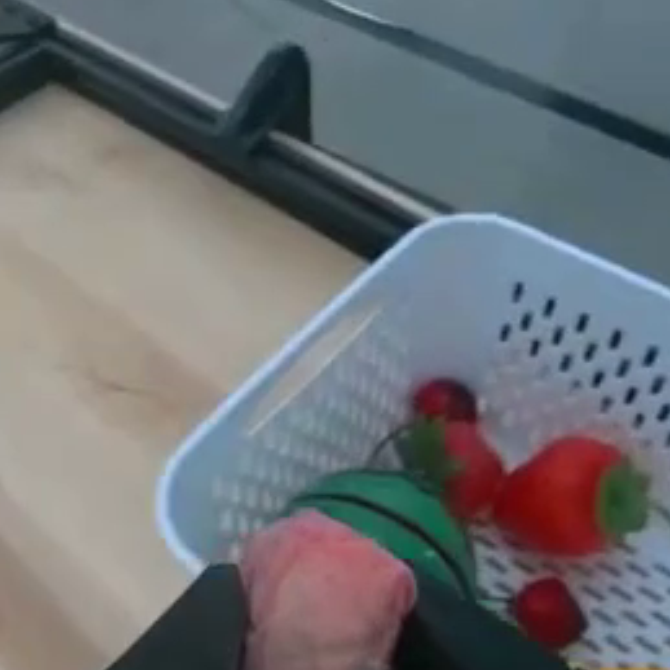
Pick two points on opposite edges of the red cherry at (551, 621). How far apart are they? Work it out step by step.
Actual size ≈ 2.0 cm
Edge pixels: (528, 586), (567, 644)
Apparent size = √((567 - 528)² + (644 - 586)²) = 70 px
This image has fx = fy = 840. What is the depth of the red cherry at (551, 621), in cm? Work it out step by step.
Depth = focal length × actual size / apparent size = 840 × 2.0 / 70 = 24.0 cm
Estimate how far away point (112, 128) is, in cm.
44.7
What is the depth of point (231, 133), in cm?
39.8
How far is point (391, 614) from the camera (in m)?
0.09
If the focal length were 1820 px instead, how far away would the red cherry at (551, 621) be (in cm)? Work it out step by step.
Depth = focal length × actual size / apparent size = 1820 × 2.0 / 70 = 52.0 cm
